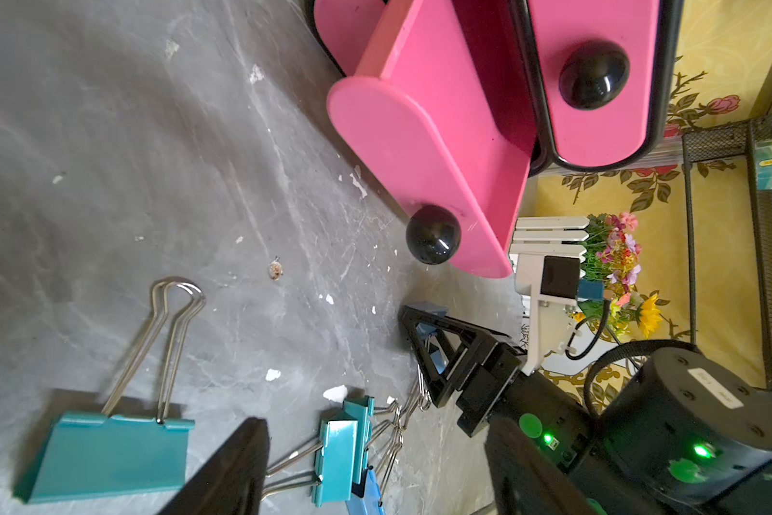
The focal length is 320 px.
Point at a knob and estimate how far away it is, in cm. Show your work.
Pixel: (597, 67)
Opposite edges: (571, 55), (617, 95)
Size in the image = √((617 − 571)² + (95 − 55)²) = 61 px
True size ≈ 3.0 cm
Depth = focal length × true size / size in the image = 320 × 3.0 / 61 = 15.7 cm
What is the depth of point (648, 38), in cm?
15.6
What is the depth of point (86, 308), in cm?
12.6
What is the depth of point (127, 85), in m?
0.14
